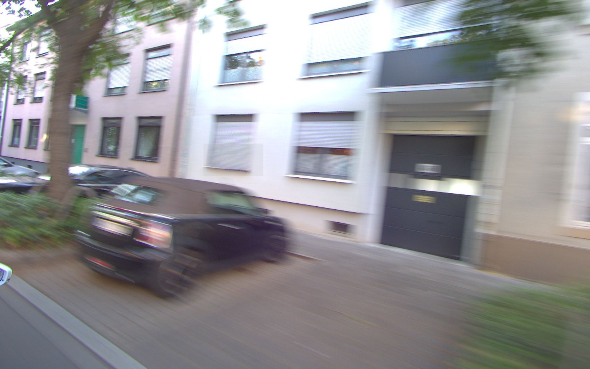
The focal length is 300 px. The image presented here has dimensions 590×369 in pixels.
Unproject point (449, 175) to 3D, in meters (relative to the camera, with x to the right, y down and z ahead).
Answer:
(3.93, -0.42, 7.79)

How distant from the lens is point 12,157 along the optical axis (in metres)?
22.1

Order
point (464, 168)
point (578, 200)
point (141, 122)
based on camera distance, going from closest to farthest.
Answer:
point (578, 200), point (464, 168), point (141, 122)

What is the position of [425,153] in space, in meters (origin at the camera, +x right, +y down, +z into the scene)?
(3.47, -1.02, 8.18)

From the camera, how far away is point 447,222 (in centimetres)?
781

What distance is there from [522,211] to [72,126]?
8.82 metres

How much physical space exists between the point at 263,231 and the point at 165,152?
9388 millimetres

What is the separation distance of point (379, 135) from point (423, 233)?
279cm

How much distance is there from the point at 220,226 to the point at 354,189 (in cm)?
498

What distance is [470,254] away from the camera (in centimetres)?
739

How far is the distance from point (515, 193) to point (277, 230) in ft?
17.3

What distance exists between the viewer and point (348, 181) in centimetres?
866

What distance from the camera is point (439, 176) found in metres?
7.96

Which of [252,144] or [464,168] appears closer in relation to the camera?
[464,168]

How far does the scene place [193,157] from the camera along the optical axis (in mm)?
11914

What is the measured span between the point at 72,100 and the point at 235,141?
20.2 feet

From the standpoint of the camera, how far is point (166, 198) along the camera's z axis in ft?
12.3

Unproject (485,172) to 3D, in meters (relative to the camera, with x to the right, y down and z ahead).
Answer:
(4.33, -0.45, 6.92)

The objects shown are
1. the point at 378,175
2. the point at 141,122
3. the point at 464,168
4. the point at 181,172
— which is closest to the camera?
the point at 464,168

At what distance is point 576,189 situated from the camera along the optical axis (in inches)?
240

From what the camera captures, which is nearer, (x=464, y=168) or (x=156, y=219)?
(x=156, y=219)

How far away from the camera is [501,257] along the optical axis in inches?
259

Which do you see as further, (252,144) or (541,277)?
(252,144)
